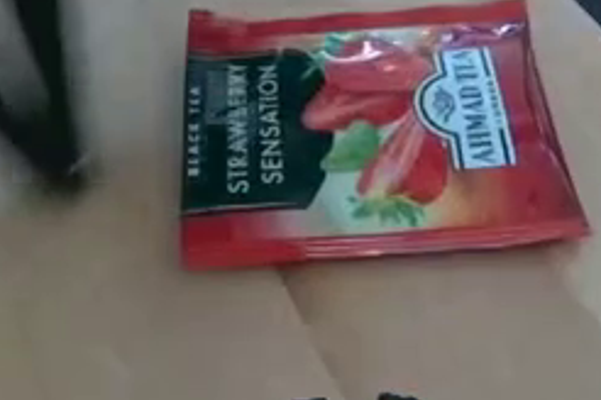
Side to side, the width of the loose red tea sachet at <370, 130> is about 76 millimeters.
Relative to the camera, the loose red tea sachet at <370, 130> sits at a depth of 167 millimeters.
